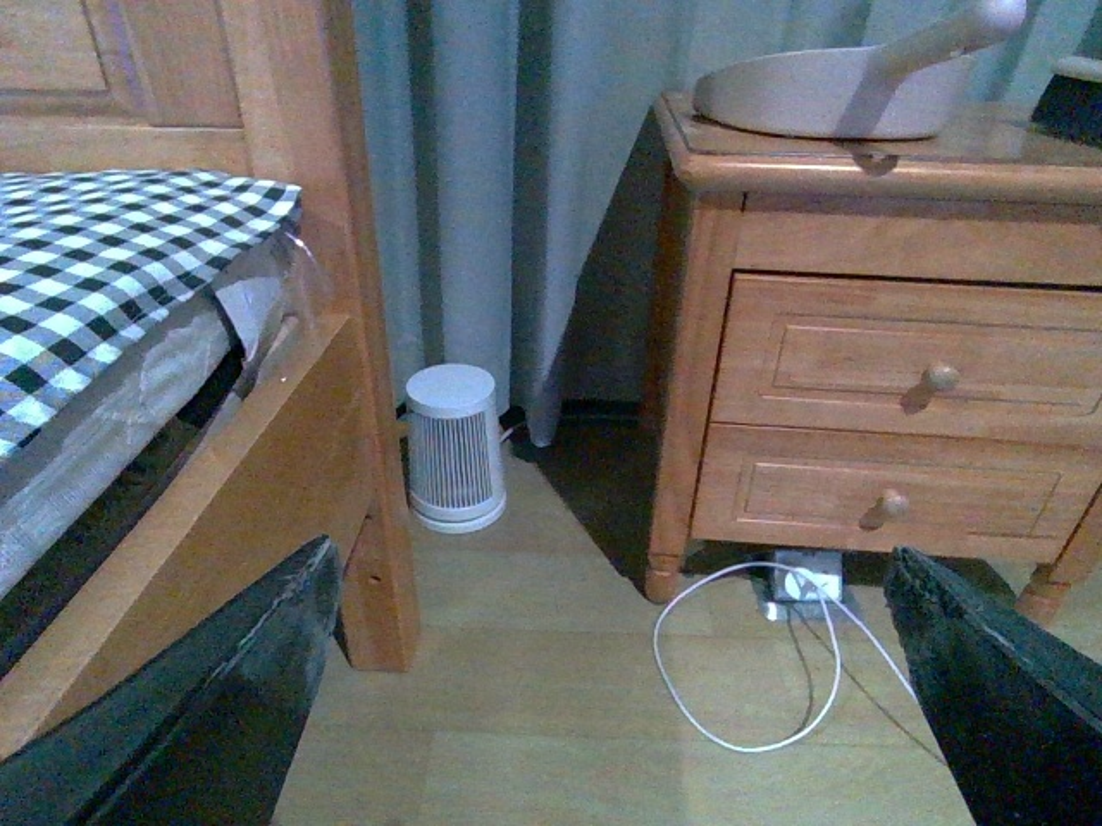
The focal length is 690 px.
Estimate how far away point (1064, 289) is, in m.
0.554
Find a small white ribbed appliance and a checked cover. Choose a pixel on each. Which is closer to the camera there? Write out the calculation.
Small white ribbed appliance: pixel (457, 446), depth ≈ 86.3 cm
Checked cover: pixel (121, 258), depth ≈ 30.5 cm
Comparison: 30.5 < 86.3
Answer: checked cover
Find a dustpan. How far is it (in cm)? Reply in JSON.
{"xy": [830, 90], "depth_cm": 53.6}
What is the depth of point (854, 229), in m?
0.539
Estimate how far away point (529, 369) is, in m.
0.999
